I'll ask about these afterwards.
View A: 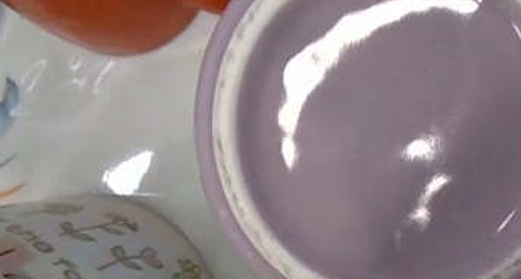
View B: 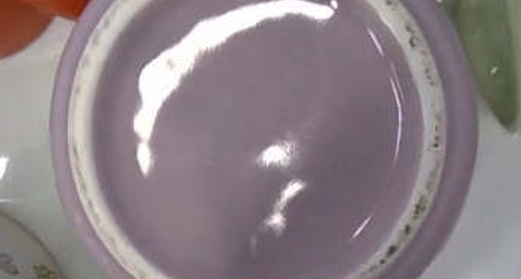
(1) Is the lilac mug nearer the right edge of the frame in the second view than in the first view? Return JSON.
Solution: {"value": "no"}
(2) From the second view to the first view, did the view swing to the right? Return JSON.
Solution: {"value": "no"}
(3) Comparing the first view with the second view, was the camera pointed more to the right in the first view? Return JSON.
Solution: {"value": "no"}
